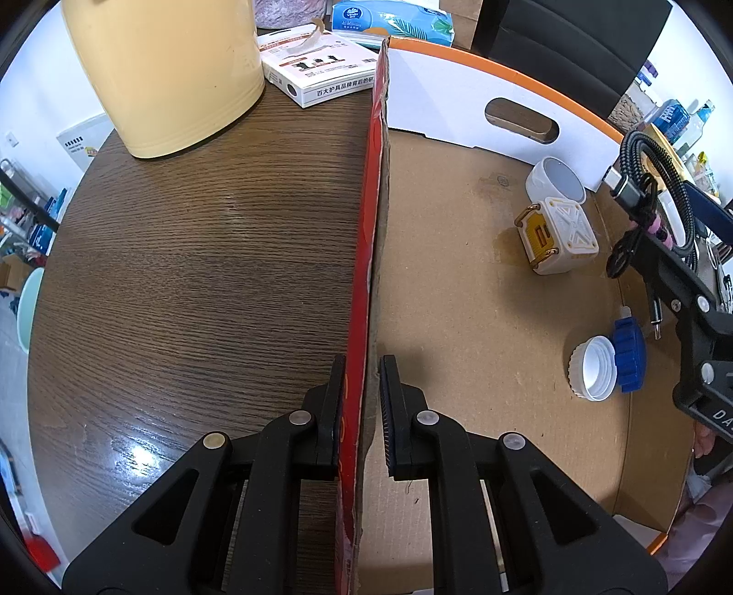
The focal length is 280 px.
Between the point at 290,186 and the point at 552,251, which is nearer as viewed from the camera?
the point at 552,251

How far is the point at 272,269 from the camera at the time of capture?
0.463 feet

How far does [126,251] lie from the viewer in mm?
135

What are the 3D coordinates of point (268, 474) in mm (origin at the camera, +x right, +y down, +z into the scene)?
(-23, 43, 54)

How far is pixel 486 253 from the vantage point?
0.157 meters

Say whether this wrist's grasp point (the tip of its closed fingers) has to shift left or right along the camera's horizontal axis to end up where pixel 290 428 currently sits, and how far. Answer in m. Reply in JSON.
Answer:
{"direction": "left", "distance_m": 0.020}

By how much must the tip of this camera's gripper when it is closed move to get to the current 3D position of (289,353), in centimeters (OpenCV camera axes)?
(-3.5, -0.5, -0.1)

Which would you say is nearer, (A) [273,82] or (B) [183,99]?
(B) [183,99]

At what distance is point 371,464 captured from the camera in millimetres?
116

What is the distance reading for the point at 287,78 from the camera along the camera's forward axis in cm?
16.9

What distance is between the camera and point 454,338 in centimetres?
13.9

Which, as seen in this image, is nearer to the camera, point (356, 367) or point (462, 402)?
point (356, 367)

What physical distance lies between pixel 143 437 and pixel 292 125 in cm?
22.2

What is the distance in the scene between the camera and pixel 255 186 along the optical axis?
0.156m

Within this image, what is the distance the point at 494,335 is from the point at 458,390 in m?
0.036

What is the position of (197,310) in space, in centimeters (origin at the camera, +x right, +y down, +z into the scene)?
(-8.7, 1.0, 13.0)

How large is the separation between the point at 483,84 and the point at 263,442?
21.4 centimetres

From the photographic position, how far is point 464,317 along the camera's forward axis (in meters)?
0.143

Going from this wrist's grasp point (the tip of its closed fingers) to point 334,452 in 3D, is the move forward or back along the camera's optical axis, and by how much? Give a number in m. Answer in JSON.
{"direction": "back", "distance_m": 0.061}

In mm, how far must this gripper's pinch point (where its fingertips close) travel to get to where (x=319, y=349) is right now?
23

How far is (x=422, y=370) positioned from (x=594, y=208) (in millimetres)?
223

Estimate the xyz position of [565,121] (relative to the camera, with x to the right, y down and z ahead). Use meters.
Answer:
(0.150, -0.127, 0.144)

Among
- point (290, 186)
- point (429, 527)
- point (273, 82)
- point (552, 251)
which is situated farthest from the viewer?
point (273, 82)

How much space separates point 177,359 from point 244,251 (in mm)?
68

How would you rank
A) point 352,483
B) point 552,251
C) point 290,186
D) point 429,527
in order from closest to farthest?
point 352,483 < point 429,527 < point 552,251 < point 290,186

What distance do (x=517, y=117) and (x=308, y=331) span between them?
0.898 ft

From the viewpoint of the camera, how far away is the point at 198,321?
0.422 ft
